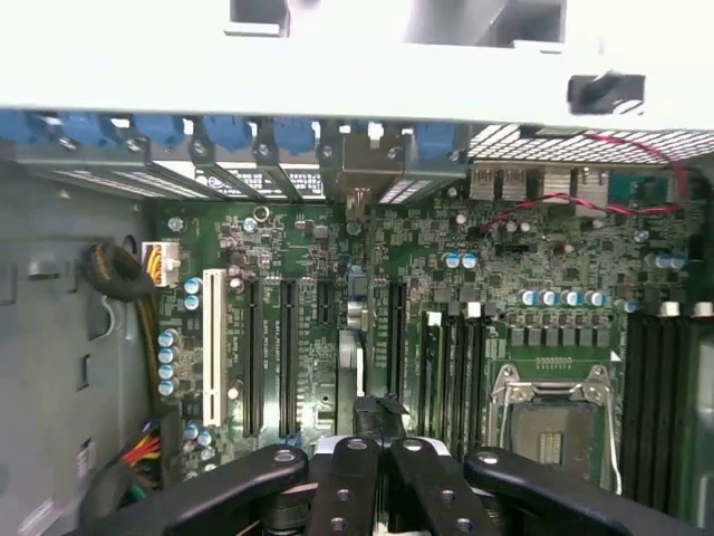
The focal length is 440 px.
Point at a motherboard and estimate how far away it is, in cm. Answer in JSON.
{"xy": [452, 307], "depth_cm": 23.9}
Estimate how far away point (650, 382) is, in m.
0.26
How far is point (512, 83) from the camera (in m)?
0.10
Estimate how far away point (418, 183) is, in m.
0.16
